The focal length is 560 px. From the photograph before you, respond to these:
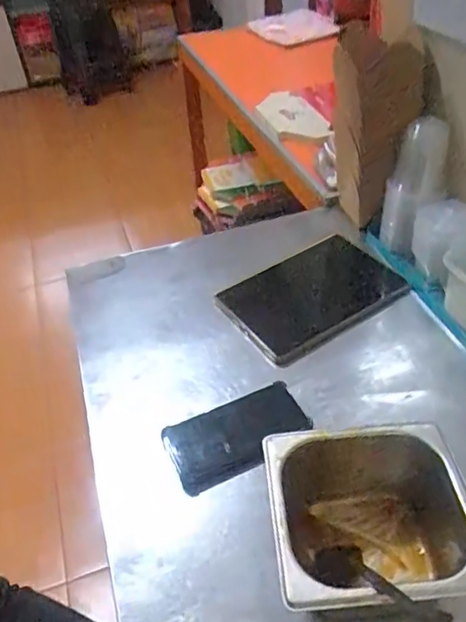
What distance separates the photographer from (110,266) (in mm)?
935

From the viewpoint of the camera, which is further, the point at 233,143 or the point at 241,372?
the point at 233,143

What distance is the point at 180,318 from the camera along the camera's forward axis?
2.706ft

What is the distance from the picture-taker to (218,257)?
92.6 centimetres

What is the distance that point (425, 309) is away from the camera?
801 millimetres

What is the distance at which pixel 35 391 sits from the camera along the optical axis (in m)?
0.78

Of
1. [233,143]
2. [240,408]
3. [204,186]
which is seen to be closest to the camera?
[240,408]

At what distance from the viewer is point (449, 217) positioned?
29.95 inches

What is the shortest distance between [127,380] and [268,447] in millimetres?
263

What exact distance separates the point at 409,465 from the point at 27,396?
1.667 feet

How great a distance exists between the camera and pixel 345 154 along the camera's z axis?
92.9 centimetres

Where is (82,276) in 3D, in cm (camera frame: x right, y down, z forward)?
(-24.5, -5.7, 91.7)

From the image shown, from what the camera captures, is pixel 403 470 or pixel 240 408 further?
pixel 240 408

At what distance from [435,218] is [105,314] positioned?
49.1 cm

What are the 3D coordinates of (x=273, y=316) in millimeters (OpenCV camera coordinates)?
(59, 8, 825)

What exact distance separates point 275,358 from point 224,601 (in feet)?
1.01

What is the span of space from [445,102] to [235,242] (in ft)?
1.26

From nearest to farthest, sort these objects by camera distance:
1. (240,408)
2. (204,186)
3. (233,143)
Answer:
(240,408) < (233,143) < (204,186)

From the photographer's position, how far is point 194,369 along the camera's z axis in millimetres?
750

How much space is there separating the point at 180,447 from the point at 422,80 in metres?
0.61

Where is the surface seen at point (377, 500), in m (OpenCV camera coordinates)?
(0.151, 0.198, 0.596)

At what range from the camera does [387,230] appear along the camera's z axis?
35.30 inches

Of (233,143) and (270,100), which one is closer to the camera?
(270,100)
